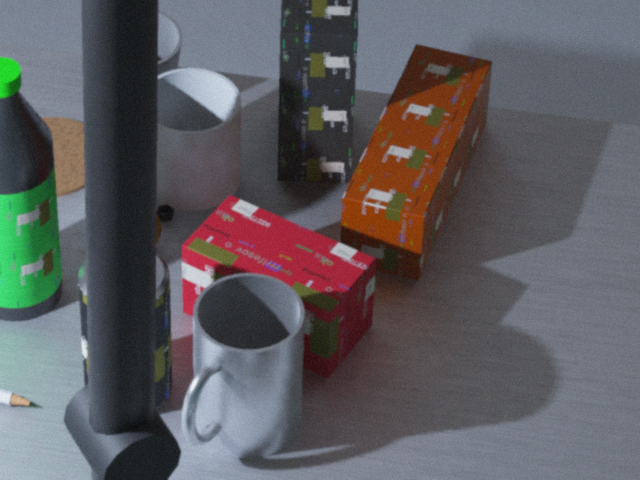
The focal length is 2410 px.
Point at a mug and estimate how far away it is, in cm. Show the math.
Pixel: (245, 382)
Edge pixels: (239, 457), (249, 273)
Span in the image = sqrt((249 - 239)^2 + (457 - 273)^2) = 184 px
Physical span: about 13.7 cm
Distance from the camera = focal length * physical span / span in the image = 2410 * 13.7 / 184 = 179.4 cm
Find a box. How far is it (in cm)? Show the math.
Pixel: (317, 90)
Edge pixels: (279, 89), (354, 91)
Span in the image = sqrt((354 - 279)^2 + (91 - 89)^2) = 75 px
Physical span: about 6.0 cm
Distance from the camera = focal length * physical span / span in the image = 2410 * 6.0 / 75 = 192.8 cm
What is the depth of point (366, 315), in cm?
185.1
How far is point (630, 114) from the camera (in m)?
3.192
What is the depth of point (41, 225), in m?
1.808
